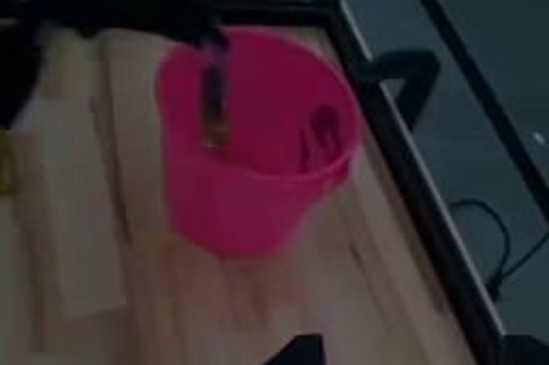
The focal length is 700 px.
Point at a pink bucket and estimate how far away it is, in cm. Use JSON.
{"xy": [246, 186], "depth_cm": 44.8}
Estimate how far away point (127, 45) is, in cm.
63.4
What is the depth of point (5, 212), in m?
0.498
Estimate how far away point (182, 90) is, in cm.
50.1
